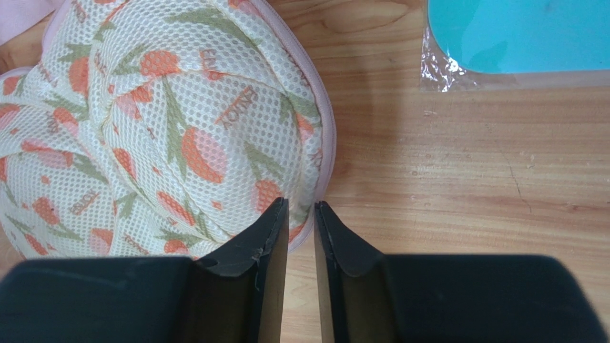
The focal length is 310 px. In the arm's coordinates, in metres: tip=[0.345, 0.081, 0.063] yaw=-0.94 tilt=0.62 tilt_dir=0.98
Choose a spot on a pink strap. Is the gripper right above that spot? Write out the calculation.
Pink strap: at (22, 18)
Where the gripper would land: (303, 199)
Error right in the picture ≈ -0.212 m
Error up in the picture ≈ 0.102 m
Picture right, in the arm's axes = (cos(yaw), sin(yaw)) = (cos(-0.94), sin(-0.94)) = (0.590, -0.808)
Picture up, in the arm's axes = (-sin(yaw), cos(yaw)) = (0.808, 0.590)
Move = error right × picture right + error up × picture up = -0.212 × (0.590, -0.808) + 0.102 × (0.808, 0.590) = (-0.043, 0.231) m
Goal = tip + move = (0.345, 0.081) + (-0.043, 0.231) = (0.302, 0.312) m
Length of the move = √((-0.043)² + 0.231²) = 0.235 m
Lined up (within 0.02 m)? 0.235 ≥ 0.02, so no
